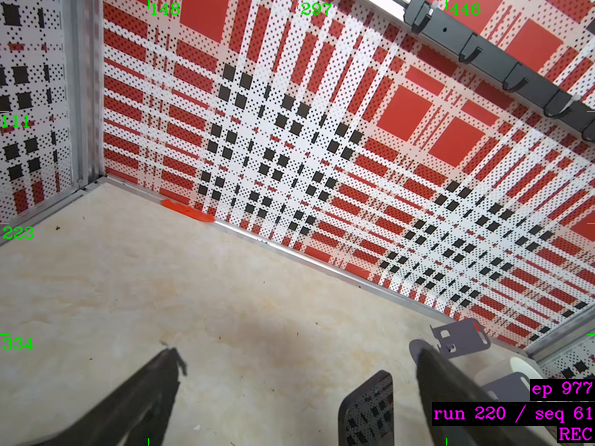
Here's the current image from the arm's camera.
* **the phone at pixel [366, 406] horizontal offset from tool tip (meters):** right by 0.057
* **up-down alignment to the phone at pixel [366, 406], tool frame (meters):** down by 0.131
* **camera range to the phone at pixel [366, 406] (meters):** 0.205
